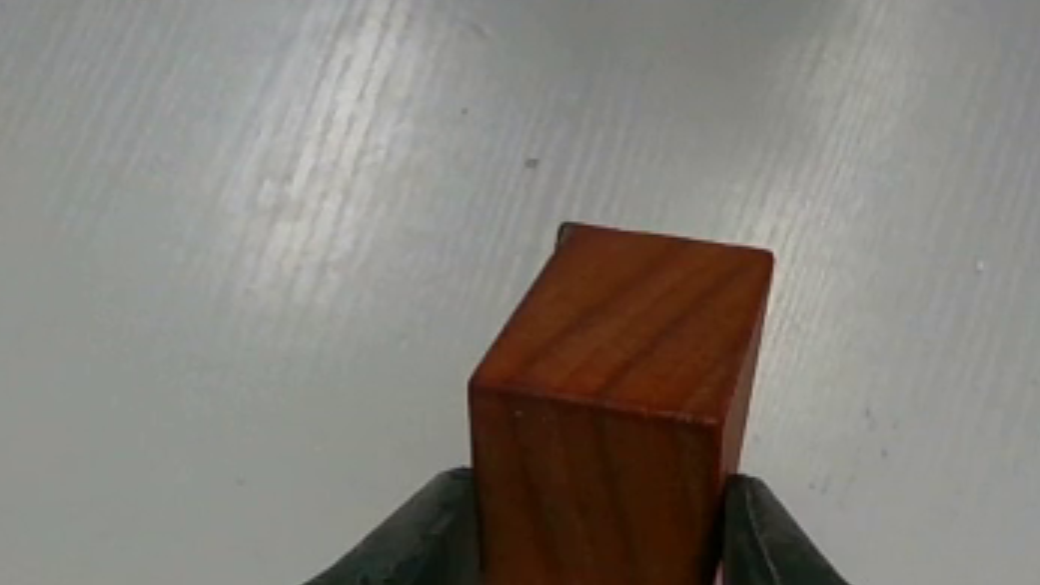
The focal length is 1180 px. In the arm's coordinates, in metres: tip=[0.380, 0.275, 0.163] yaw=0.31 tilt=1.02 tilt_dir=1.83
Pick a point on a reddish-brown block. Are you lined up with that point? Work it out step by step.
Reddish-brown block: at (612, 430)
Going straight down, the gripper lands at: (600, 503)
Offset right in the image ≈ 0.000 m
Offset up in the image ≈ 0.007 m
Image right, in the arm's axes = (cos(yaw), sin(yaw)) = (cos(0.31), sin(0.31)) = (0.952, 0.305)
Image up, in the arm's axes = (-sin(yaw), cos(yaw)) = (-0.305, 0.952)
Move = offset right × image right + offset up × image up = 0.000 × (0.952, 0.305) + 0.007 × (-0.305, 0.952) = (-0.002, 0.007) m
New position = tip + move = (0.380, 0.275) + (-0.002, 0.007) = (0.378, 0.282) m
Distance to move = √((-0.002)² + 0.007²) = 0.007 m
Lined up (within 0.02 m)? 0.007 < 0.02, so yes
